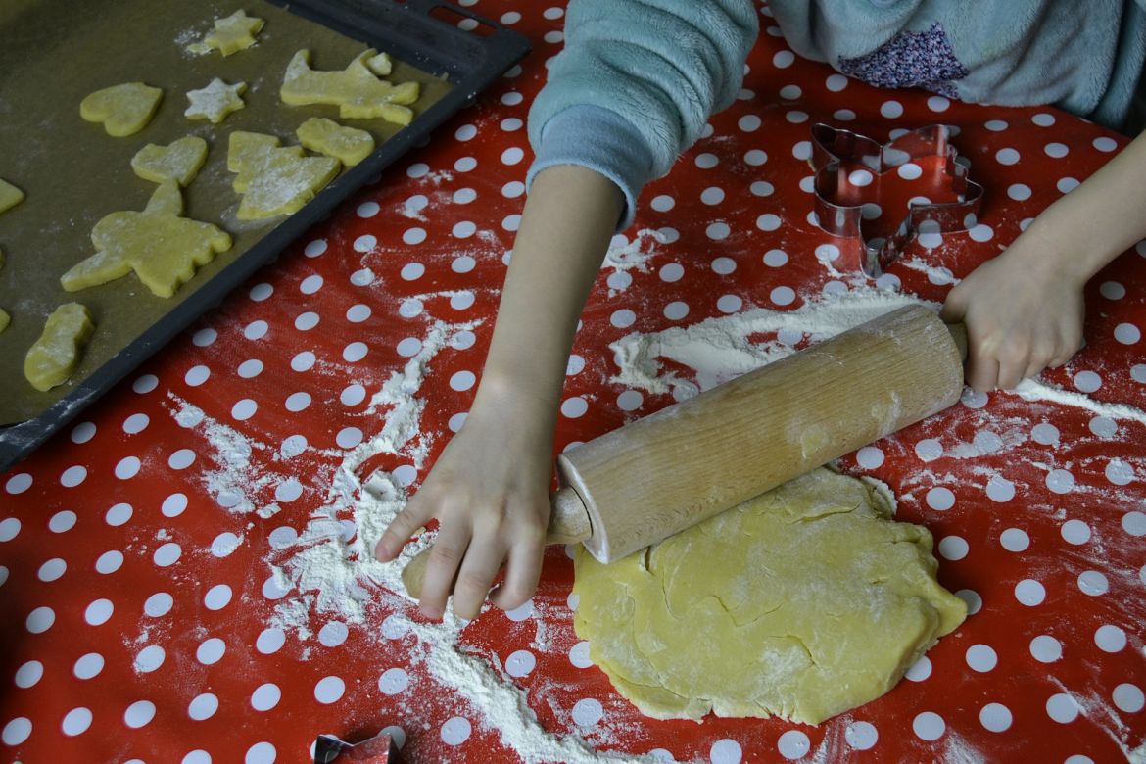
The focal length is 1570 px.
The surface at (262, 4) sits 112.9 cm from the camera.
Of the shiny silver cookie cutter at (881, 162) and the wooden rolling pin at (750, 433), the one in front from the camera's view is the wooden rolling pin.
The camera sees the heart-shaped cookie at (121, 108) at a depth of 106.2 cm.
